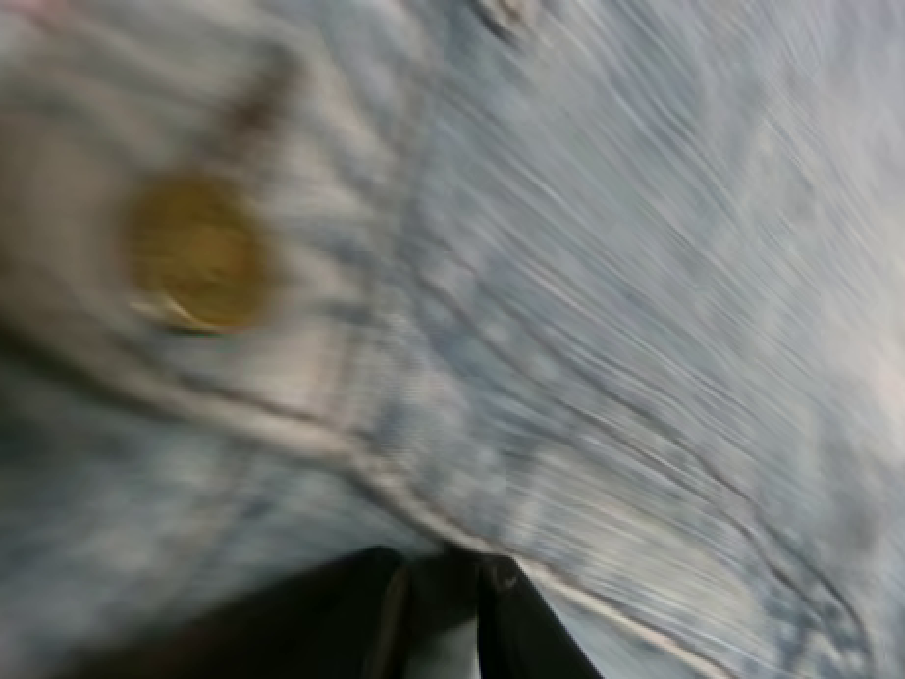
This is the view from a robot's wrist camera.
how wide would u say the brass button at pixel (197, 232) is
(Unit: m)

About 0.017 m.

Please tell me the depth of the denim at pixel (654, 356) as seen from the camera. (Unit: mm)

About 138 mm.

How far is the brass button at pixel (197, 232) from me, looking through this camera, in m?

About 0.080 m.

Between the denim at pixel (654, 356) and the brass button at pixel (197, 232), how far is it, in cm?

About 9.7 cm.

